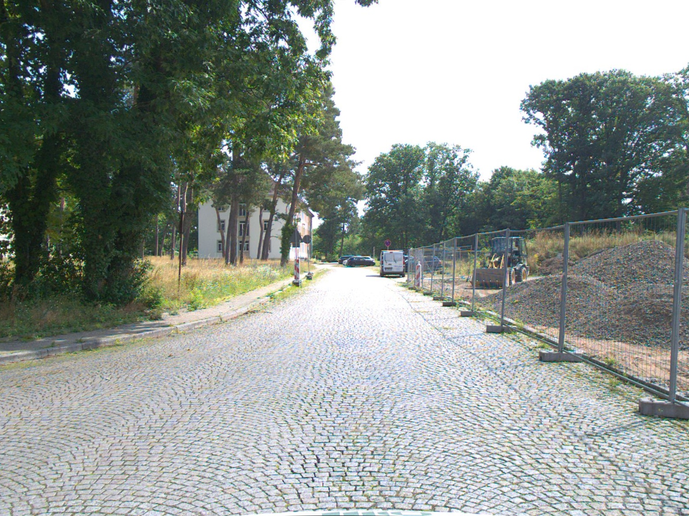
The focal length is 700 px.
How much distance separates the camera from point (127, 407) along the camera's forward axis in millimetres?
6969

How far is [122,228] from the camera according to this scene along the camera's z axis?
16.1 m

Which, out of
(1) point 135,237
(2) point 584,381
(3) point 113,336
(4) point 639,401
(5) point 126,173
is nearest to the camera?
(4) point 639,401

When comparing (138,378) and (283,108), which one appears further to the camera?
(283,108)

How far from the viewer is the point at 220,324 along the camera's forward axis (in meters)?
16.1

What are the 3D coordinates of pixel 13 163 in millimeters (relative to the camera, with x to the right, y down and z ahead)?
(-6330, -1721, 13265)

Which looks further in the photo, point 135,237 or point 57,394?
point 135,237

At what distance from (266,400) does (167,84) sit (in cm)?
918

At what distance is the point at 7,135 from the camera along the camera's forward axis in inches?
503

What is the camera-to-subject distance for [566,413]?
6.77 m

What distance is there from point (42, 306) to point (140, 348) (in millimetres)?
4115

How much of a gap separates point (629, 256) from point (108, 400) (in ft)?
54.7

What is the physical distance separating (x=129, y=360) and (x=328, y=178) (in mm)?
56471

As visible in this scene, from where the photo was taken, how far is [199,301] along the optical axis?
20.3m

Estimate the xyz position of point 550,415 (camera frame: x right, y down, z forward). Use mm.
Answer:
(1969, 1438, 6671)

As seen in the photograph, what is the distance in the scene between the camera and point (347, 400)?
7393mm

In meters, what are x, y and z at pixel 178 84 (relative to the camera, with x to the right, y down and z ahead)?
(-3.29, -3.28, 13.72)

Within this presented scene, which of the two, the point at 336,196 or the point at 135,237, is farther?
the point at 336,196

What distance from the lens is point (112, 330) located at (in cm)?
1440

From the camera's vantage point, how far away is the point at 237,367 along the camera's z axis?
9356mm

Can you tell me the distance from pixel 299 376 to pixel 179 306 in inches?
428

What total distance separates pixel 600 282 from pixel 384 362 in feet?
36.6

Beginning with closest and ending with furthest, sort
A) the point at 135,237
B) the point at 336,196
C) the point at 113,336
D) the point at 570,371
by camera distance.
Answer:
1. the point at 570,371
2. the point at 113,336
3. the point at 135,237
4. the point at 336,196
